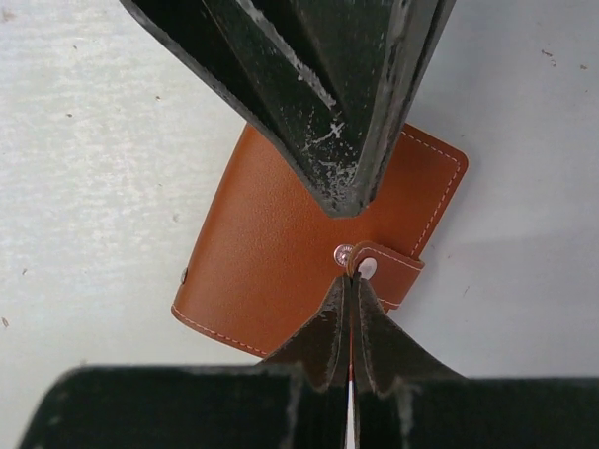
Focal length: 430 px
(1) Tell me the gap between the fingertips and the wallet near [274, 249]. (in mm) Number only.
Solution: 31
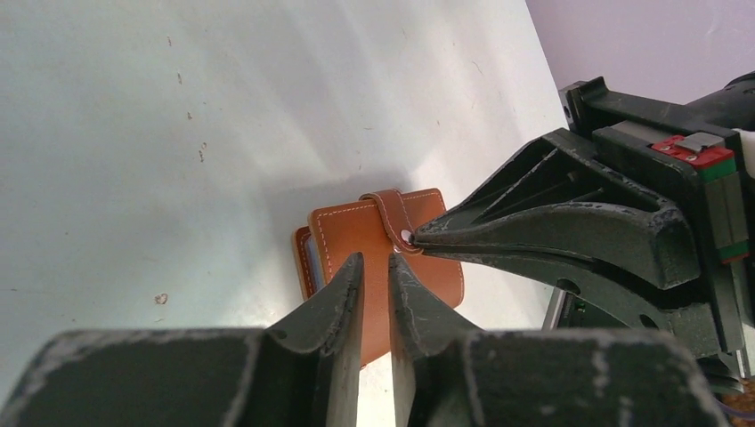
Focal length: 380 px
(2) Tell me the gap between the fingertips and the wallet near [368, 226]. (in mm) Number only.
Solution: 38
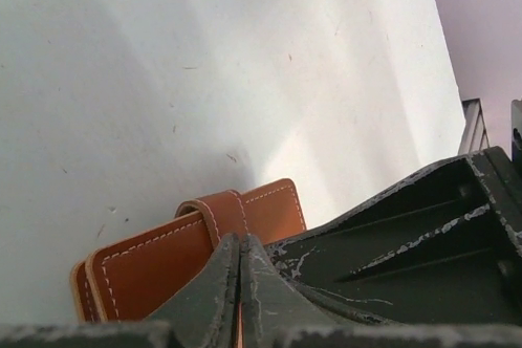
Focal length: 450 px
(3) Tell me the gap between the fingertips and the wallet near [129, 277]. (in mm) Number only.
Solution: 39
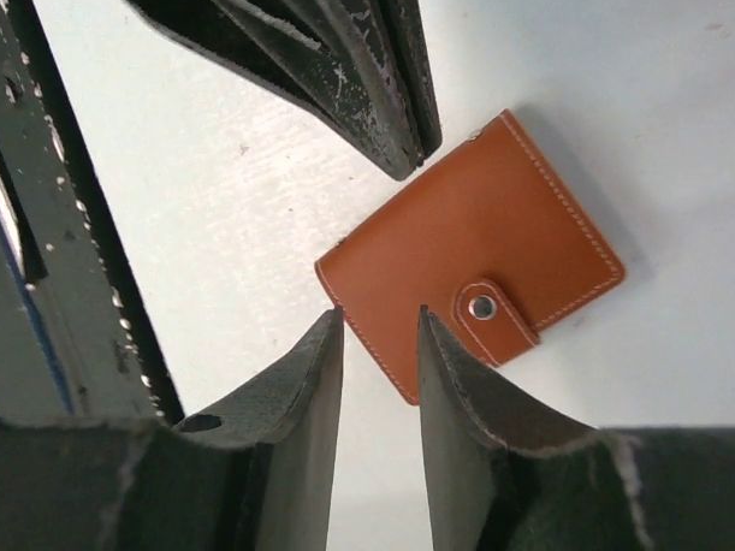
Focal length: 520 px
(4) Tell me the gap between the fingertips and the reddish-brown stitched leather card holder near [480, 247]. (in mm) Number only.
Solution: 70
